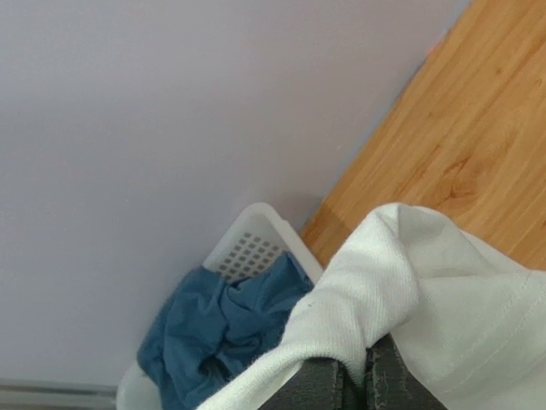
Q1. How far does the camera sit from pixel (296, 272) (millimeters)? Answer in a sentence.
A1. From the viewpoint of this photo, pixel (296, 272) is 640mm away.

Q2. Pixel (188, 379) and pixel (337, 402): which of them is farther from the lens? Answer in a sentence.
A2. Comparing pixel (188, 379) with pixel (337, 402), the object at greater depth is pixel (188, 379).

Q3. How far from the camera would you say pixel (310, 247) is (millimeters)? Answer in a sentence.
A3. In camera coordinates, pixel (310, 247) has a depth of 778mm.

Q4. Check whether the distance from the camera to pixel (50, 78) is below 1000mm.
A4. Yes.

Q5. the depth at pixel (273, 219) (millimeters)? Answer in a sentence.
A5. The range from the camera to pixel (273, 219) is 680mm.

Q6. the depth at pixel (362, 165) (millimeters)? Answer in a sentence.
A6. The estimated depth of pixel (362, 165) from the camera is 752mm.

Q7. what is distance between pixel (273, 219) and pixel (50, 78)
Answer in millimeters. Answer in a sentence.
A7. A string stretched from pixel (273, 219) to pixel (50, 78) would measure 256mm.

